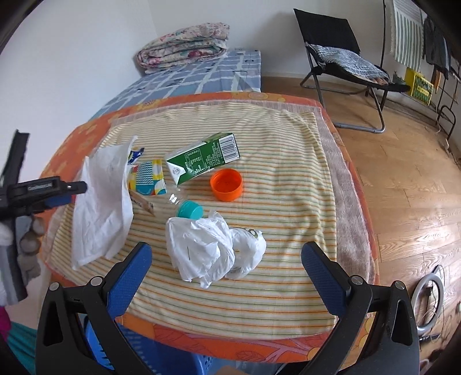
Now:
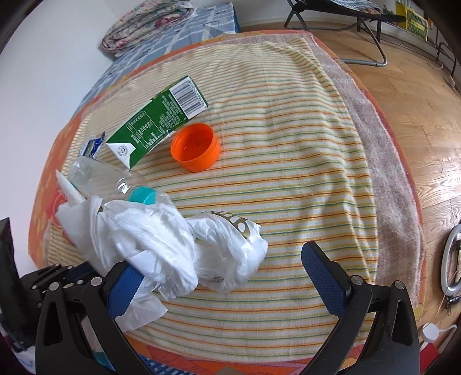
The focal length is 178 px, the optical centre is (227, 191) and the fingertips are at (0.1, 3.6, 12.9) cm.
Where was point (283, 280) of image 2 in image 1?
[272, 276]
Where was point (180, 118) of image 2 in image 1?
[219, 160]
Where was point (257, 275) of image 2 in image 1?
[256, 271]
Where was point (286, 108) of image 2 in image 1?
[289, 170]
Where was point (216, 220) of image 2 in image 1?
[238, 230]
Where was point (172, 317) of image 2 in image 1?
[188, 299]
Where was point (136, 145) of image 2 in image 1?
[186, 170]
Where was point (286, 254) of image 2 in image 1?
[276, 260]
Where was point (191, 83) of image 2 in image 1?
[233, 139]
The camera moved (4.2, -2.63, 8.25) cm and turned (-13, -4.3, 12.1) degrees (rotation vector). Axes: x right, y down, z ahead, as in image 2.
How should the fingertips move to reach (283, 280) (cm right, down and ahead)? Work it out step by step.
Same point in image 1: (272, 276)
Lens distortion: significant, but it mostly cancels in the depth
With the camera's turn undone = (272, 276) rotated by (13, 4.3, -12.1) degrees = (295, 220)
Disparity in y = 220 - 280 = -60 px
Pixels from centre = 220 - 191 = 29 px
Depth = (focal length · move down - pixels from centre · move ahead) / disparity = (178 · (-2.63) - 29 · 8.25) / (-60) = (-468.14 - 239.25) / (-60) = -707.39 / (-60) = 11.8 cm
Right of the camera ≈ 4.2 cm
Down from the camera ≈ 6.7 cm
Offset = (right, down, depth) - fingertips = (4.2, 6.7, 11.8) - (0.1, 3.6, 12.9) = (4.1, 3.1, -1.1) cm
Between the fingers? no
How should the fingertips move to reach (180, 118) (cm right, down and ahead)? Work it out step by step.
Same point in image 1: (219, 160)
Lens distortion: too large to triangulate
Estimated depth ≈ 16.4 cm
Right of the camera ≈ -4.7 cm
Down from the camera ≈ -7.4 cm
Offset = (right, down, depth) - fingertips = (-4.7, -7.4, 16.4) - (0.1, 3.6, 12.9) = (-4.8, -11.0, 3.5) cm
Between the fingers? no
